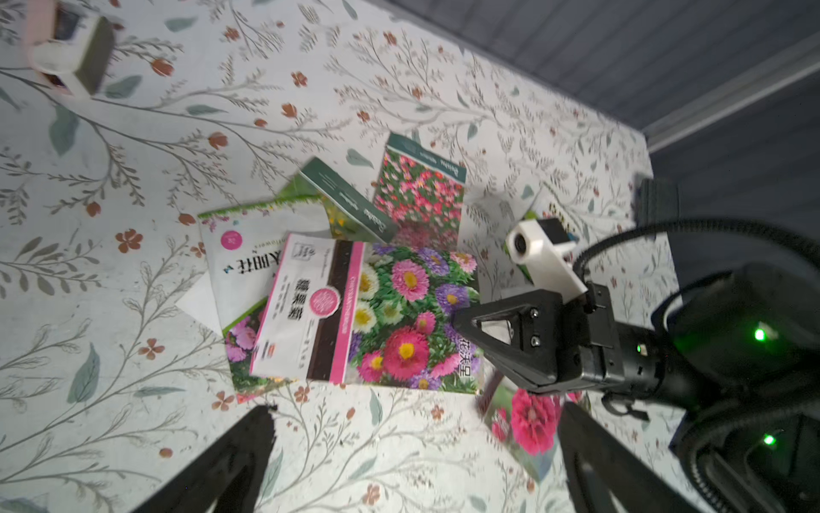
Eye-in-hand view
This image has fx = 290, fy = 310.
Query: After a horizontal mirror of the image, is the white packet at pixel (248, 261) found to the right or left of the aster packet at pixel (376, 319)?
Result: Right.
Query: For a person standing where the camera is and facing the same way, which hand, left or right, is farther from the white packet at pixel (248, 261)?
Result: Right.
